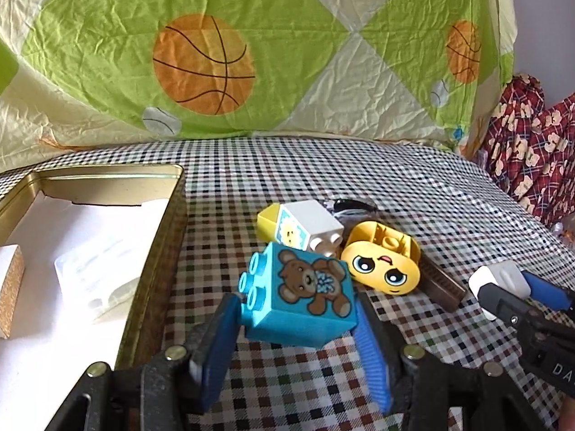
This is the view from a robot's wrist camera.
Prompt: Would a stick that only spans the distance from the camera to the white-and-yellow brick @ (302, 223) be long enough to touch the blue teddy-bear brick @ (302, 300) from the camera?
Response: yes

Prompt: Flicking between left and right images of a stereo camera here, which would appear to jump less: the blue teddy-bear brick @ (302, 300) or the white-and-yellow brick @ (302, 223)?
Response: the white-and-yellow brick

